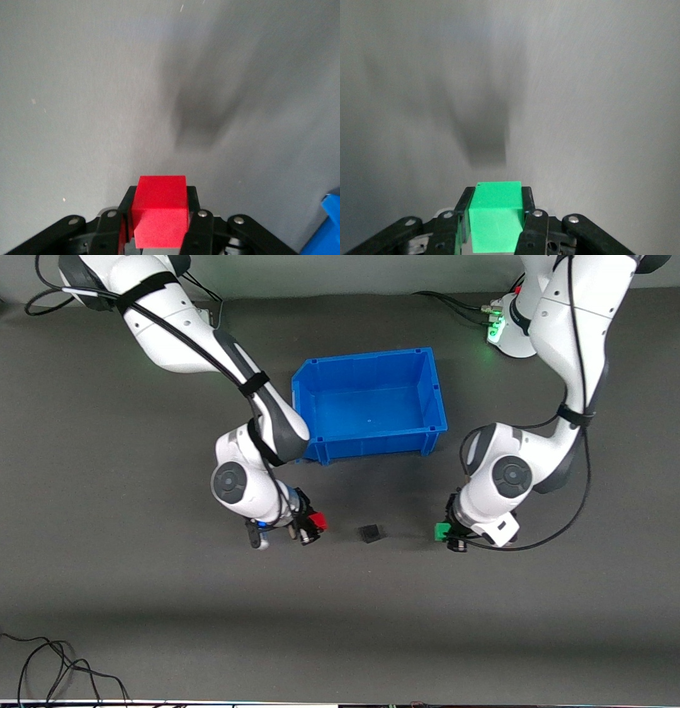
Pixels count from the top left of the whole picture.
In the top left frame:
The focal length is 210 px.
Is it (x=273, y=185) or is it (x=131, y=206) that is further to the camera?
(x=273, y=185)

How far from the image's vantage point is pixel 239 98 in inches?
7.22

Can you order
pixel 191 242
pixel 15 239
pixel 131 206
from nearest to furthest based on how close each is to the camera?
1. pixel 191 242
2. pixel 131 206
3. pixel 15 239

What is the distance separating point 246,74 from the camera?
0.17 meters

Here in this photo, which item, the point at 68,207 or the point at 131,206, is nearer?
the point at 131,206

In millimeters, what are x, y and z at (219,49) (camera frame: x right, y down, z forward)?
(40, -63, 167)

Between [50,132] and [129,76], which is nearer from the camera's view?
[129,76]

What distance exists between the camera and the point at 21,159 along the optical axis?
230mm

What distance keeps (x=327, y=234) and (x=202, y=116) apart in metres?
0.21

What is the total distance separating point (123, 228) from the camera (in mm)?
113

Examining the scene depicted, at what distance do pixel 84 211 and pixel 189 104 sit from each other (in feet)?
0.63

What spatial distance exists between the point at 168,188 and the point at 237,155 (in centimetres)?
9.8

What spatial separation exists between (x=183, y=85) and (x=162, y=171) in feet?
0.32

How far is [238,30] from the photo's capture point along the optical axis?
0.526 feet

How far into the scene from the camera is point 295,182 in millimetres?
219

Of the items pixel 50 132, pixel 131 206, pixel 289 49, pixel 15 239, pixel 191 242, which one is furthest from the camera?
pixel 15 239

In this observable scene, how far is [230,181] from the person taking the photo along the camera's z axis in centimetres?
22.4

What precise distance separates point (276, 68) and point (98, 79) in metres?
0.15

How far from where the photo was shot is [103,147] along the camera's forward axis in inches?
8.49

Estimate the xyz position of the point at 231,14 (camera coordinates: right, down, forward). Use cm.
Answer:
(4.6, -8.6, 15.6)

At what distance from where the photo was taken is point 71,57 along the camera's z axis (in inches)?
6.99

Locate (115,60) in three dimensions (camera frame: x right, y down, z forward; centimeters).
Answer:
(-4.7, -5.7, 17.6)

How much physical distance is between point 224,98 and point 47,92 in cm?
16.3
